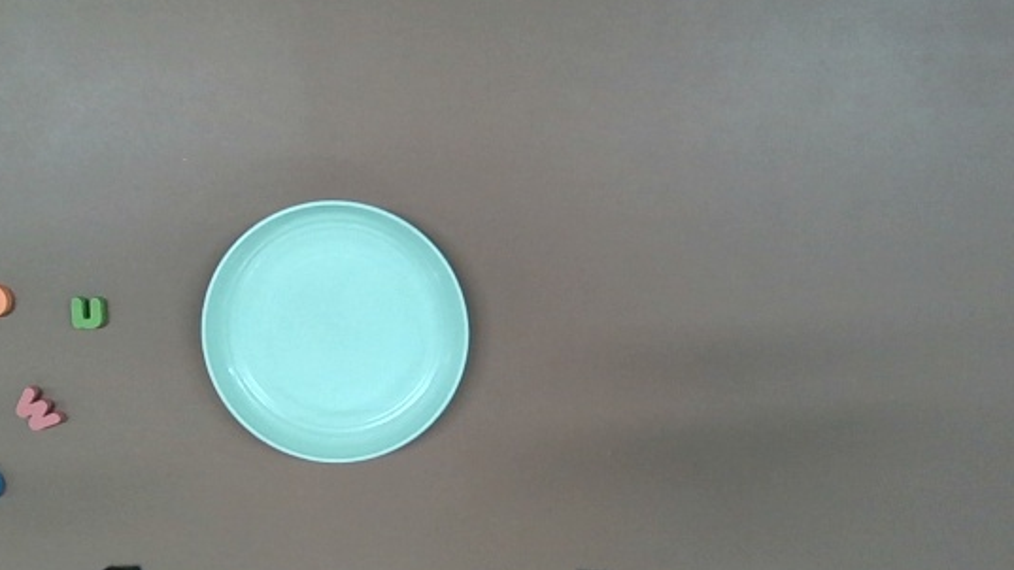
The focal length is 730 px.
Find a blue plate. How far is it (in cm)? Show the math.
Position in the image: (337, 318)
Edge pixels: (202, 331), (467, 331)
Apparent size = 467 - 202 = 265 px
Real size ≈ 19.7 cm
Depth = focal length * real size / apparent size = 730 * 19.7 / 265 = 54.3 cm
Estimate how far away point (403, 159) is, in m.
0.55
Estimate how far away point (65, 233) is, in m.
0.56
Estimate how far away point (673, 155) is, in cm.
54.7
